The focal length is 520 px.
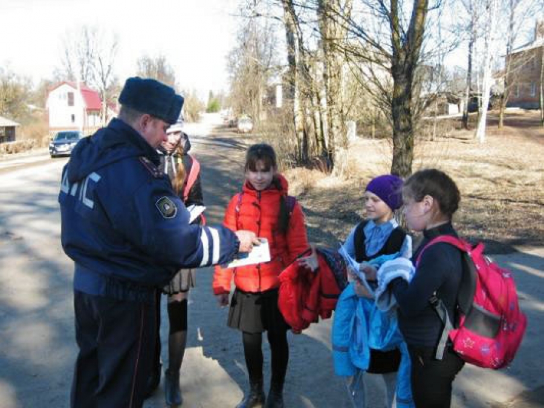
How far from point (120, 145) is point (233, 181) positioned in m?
17.2

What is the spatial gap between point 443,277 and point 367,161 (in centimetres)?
1956

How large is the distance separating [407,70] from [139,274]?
18.6 ft

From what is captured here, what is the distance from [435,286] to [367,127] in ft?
45.0

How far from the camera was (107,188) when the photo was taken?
7.32 ft

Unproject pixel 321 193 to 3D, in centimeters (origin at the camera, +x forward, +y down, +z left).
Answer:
(1477, -29, -139)

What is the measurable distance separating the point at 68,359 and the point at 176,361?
1.24m

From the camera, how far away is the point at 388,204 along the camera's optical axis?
10.6 feet

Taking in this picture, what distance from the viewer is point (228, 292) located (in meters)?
3.75

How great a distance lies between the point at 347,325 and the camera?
3.05 m

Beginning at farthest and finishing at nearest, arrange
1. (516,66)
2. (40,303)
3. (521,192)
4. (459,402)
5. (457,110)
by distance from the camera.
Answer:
1. (457,110)
2. (516,66)
3. (521,192)
4. (40,303)
5. (459,402)

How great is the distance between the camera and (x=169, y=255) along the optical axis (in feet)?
7.44

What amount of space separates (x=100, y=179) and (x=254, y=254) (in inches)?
37.1

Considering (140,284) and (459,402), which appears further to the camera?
(459,402)

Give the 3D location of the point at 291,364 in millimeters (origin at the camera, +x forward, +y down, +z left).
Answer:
(4359, 1335, -163)

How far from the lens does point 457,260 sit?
7.91ft

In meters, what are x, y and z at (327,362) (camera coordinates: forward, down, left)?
(4.38, 1.33, -0.47)

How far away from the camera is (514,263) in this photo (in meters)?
7.22

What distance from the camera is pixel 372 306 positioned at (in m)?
2.98

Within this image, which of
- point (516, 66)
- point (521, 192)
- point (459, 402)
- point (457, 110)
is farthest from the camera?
point (457, 110)

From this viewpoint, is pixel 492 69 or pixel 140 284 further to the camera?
pixel 492 69

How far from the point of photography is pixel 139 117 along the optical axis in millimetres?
2395

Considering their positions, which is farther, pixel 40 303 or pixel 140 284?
pixel 40 303
